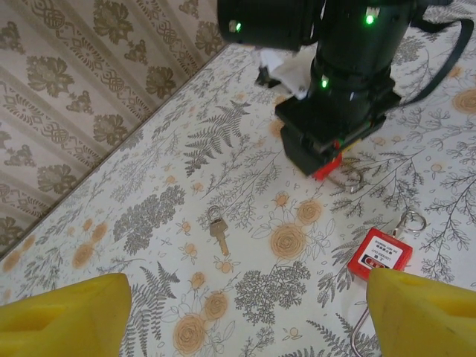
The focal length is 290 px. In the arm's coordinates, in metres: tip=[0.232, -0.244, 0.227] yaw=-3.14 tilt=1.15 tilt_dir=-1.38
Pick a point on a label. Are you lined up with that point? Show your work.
Label: at (381, 254)
Spot straight below the gripper: (339, 356)
Gap right in the image ≈ 0.055 m
Gap up in the image ≈ 0.073 m
Image right, in the arm's axes = (cos(yaw), sin(yaw)) = (cos(-3.14), sin(-3.14)) = (-1.000, -0.002)
Image up, in the arm's axes = (-sin(yaw), cos(yaw)) = (0.002, -1.000)
Move = gap right × image right + gap up × image up = 0.055 × (-1.000, -0.002) + 0.073 × (0.002, -1.000) = (-0.055, -0.073) m
New position = tip + move = (0.232, -0.244) + (-0.055, -0.073) = (0.177, -0.317) m
Distance to move = √((-0.055)² + (-0.073)²) = 0.091 m
Lined up (within 0.02 m)? 0.091 ≥ 0.02, so no
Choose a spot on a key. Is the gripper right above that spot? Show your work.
Key: at (219, 226)
Spot straight below the gripper: (339, 356)
Gap right in the image ≈ -0.119 m
Gap up in the image ≈ 0.149 m
Image right, in the arm's axes = (cos(yaw), sin(yaw)) = (cos(-3.14), sin(-3.14)) = (-1.000, -0.002)
Image up, in the arm's axes = (-sin(yaw), cos(yaw)) = (0.002, -1.000)
Move = gap right × image right + gap up × image up = -0.119 × (-1.000, -0.002) + 0.149 × (0.002, -1.000) = (0.119, -0.149) m
New position = tip + move = (0.232, -0.244) + (0.119, -0.149) = (0.351, -0.393) m
Distance to move = √(0.119² + (-0.149)²) = 0.191 m
Lined up (within 0.02 m)? 0.191 ≥ 0.02, so no
